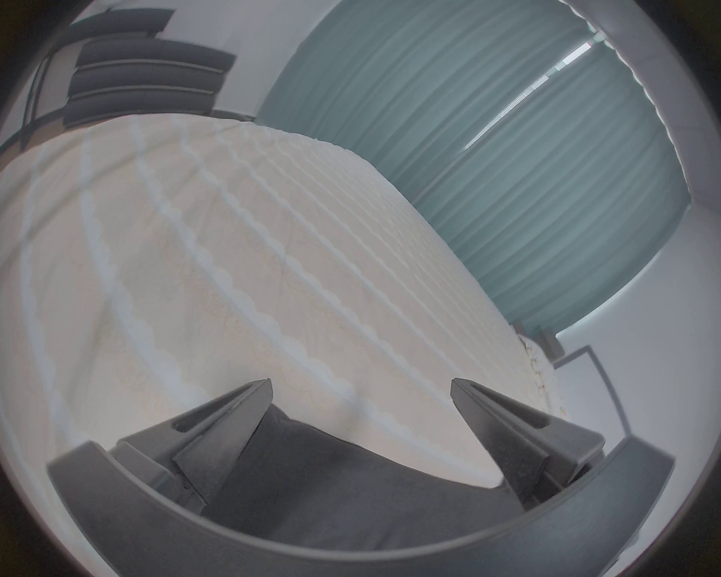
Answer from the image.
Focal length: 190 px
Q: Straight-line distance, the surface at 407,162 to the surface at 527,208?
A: 86.9 centimetres
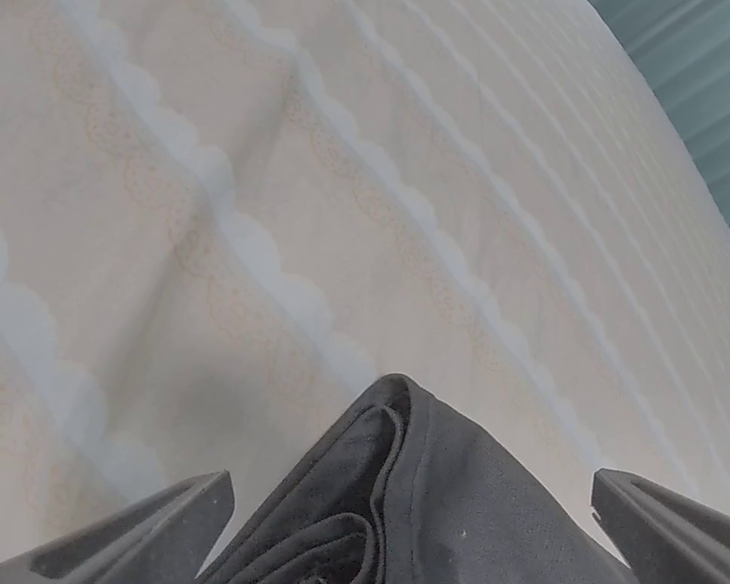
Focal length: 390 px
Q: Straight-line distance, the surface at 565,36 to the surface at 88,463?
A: 70.0 centimetres
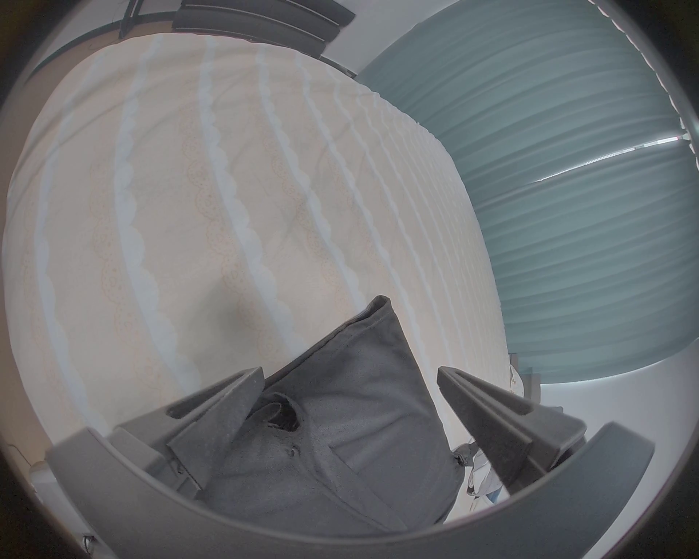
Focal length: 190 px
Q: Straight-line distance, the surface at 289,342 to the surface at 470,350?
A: 46.7 centimetres
